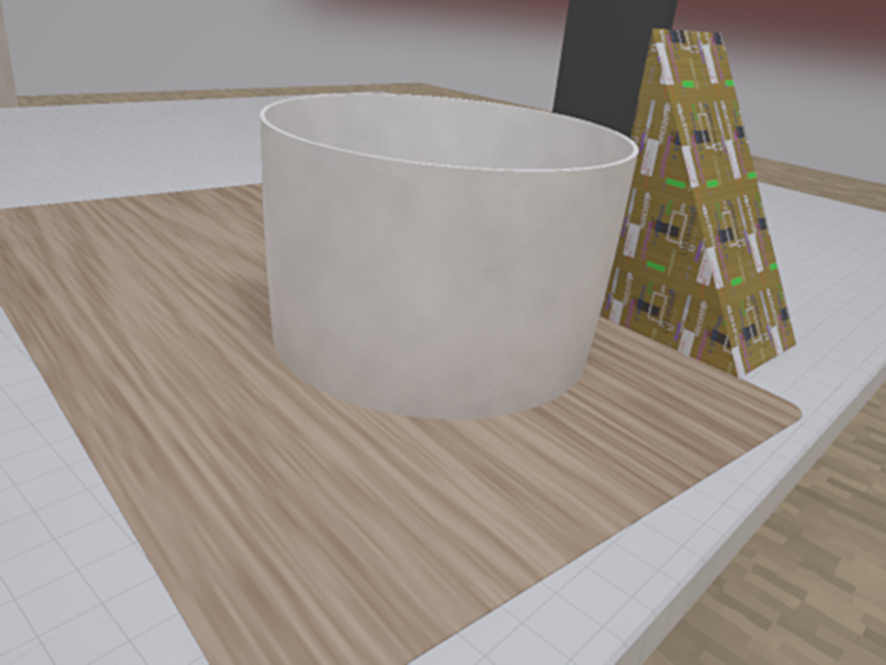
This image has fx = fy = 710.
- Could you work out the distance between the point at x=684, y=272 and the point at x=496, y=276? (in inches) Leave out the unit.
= 6.7
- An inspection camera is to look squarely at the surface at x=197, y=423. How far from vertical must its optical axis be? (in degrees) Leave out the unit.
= 0
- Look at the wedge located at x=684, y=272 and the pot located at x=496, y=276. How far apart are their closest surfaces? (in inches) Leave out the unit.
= 1.0
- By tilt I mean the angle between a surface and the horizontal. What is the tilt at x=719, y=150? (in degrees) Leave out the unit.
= 60
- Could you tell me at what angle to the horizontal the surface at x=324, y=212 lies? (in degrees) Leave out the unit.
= 89
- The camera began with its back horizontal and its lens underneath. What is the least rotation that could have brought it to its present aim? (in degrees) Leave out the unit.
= 64
